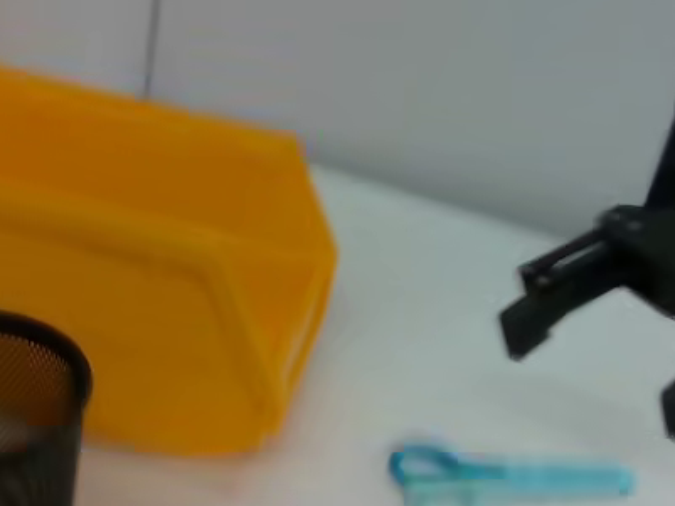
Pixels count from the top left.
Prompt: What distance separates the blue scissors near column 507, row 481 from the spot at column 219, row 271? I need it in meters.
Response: 0.180

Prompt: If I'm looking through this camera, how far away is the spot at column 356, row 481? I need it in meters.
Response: 0.472

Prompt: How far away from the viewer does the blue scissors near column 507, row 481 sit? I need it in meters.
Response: 0.482

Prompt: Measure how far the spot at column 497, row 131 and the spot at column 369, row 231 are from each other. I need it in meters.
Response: 0.140

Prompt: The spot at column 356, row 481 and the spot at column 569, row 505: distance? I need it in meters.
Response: 0.100

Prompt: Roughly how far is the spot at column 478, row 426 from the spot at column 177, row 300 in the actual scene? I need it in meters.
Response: 0.194

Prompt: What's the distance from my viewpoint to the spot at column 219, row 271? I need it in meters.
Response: 0.394

